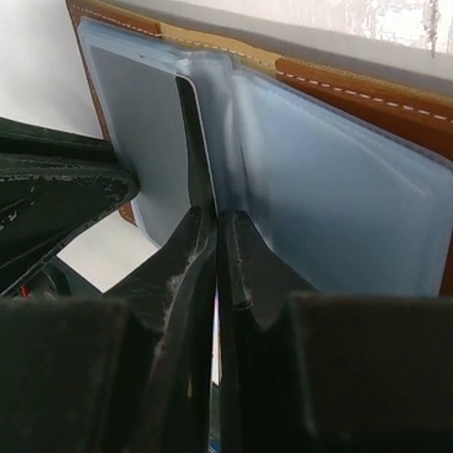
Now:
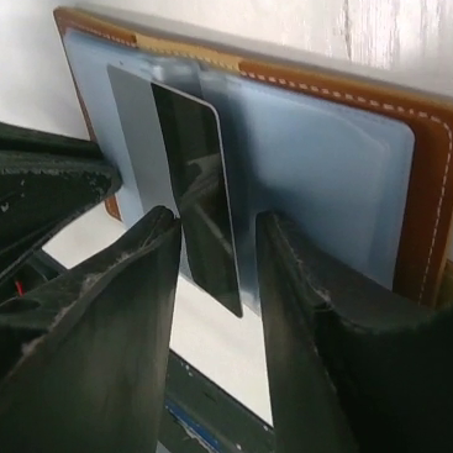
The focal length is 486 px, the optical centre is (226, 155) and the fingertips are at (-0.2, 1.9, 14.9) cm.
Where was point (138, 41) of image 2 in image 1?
[163, 31]
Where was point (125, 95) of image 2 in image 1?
[144, 92]
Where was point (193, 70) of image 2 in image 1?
[223, 66]
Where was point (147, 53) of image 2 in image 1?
[173, 45]
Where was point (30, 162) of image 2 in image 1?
[41, 167]
